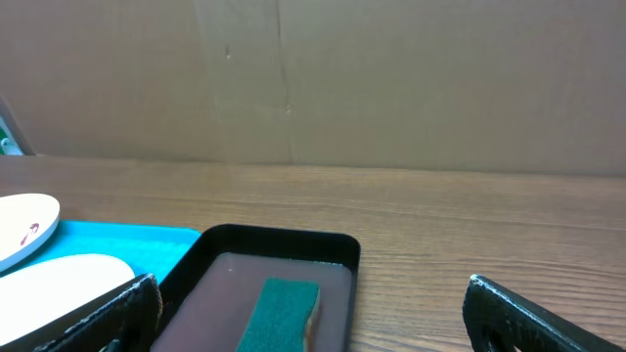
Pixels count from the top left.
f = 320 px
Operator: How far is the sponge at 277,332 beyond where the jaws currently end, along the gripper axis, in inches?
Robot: Still 4.3 in.
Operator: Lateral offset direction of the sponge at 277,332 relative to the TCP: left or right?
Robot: Easy: left.
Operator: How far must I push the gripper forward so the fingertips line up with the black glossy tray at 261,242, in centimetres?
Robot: About 24.2 cm, forward only.
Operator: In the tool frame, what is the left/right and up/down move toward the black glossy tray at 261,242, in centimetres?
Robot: Move 6.0 cm to the left and 16.3 cm down.
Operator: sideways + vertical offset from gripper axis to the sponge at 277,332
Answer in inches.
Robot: Aligning the claw with the sponge at 277,332 in the end effector's frame takes 1.1 in to the left and 6.0 in down.
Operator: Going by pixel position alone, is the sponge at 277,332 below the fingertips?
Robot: Yes.
